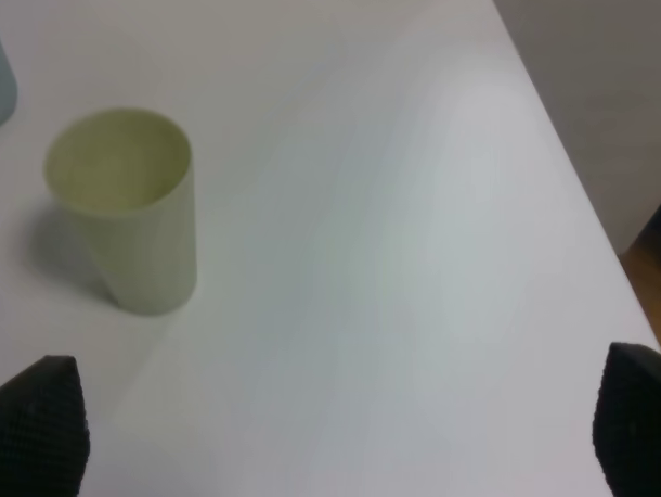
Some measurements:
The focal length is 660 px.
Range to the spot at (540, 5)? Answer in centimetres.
It's about 74.4 centimetres away.

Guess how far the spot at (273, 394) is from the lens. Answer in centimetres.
I'd estimate 36.9 centimetres.

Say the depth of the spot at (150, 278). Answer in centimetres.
The depth is 35.1 centimetres.

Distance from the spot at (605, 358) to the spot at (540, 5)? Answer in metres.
They're about 0.722 metres apart.

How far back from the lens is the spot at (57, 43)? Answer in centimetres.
The depth is 53.7 centimetres.

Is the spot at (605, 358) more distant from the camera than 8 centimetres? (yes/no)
yes

